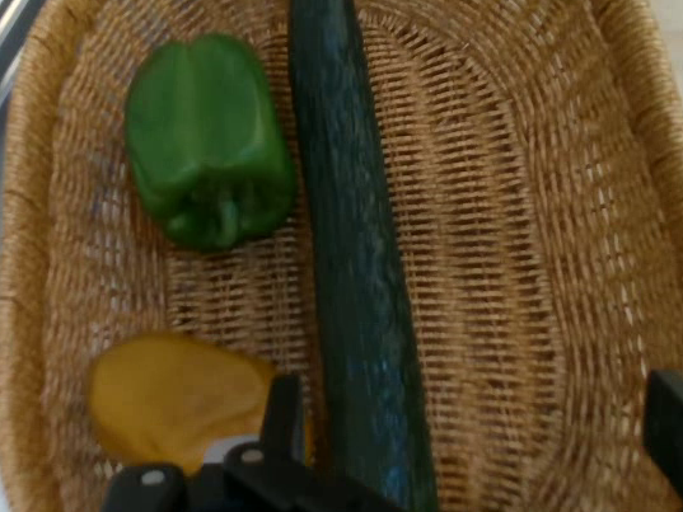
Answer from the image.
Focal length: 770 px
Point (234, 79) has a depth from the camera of 31.9 centimetres.
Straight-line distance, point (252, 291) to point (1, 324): 11.1 centimetres.
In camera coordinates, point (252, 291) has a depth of 35.3 centimetres.
